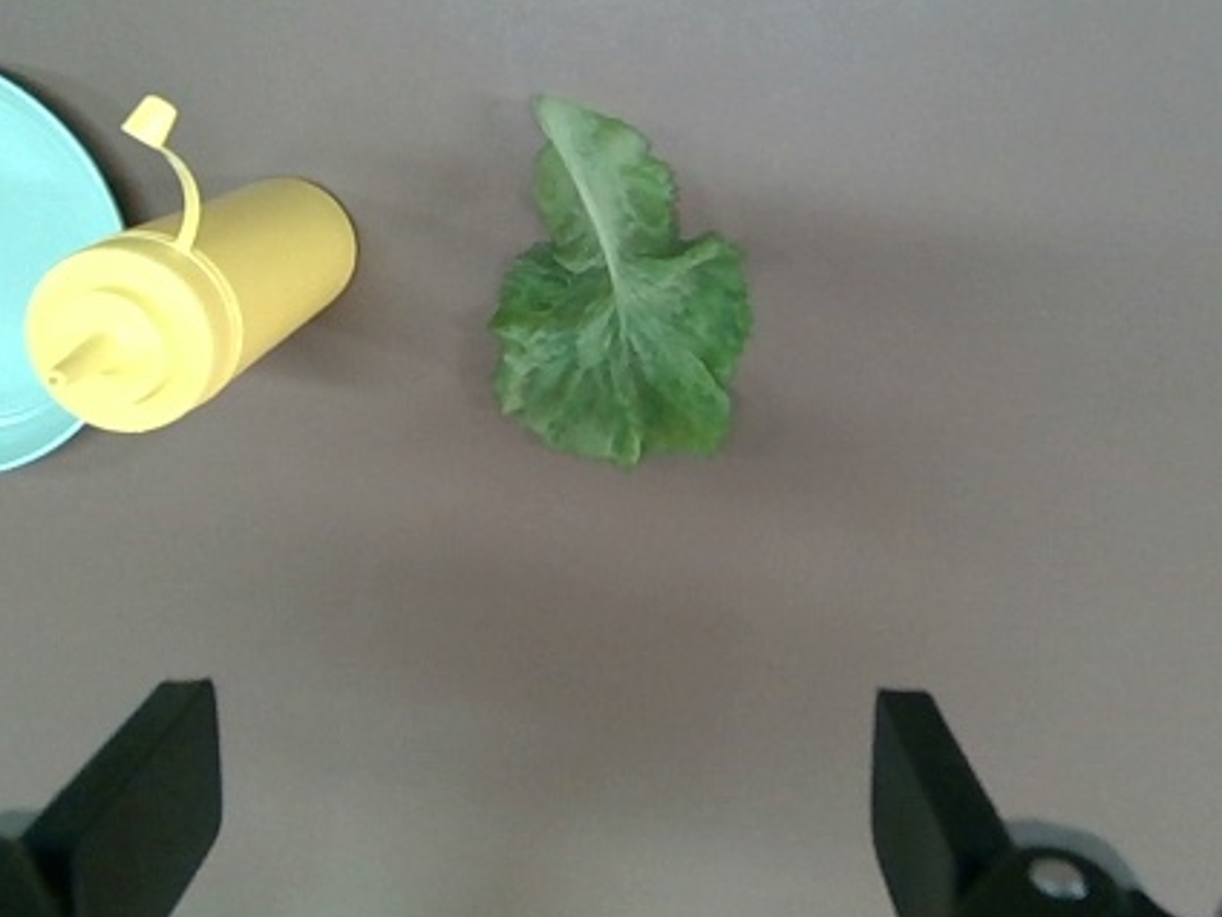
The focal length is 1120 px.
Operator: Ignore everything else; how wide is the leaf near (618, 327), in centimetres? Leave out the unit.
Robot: 11.0
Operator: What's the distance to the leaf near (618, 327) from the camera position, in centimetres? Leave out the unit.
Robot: 49.8
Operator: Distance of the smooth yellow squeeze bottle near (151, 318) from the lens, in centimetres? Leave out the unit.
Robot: 34.6
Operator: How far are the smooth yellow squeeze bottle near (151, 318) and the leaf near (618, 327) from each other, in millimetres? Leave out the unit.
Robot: 209
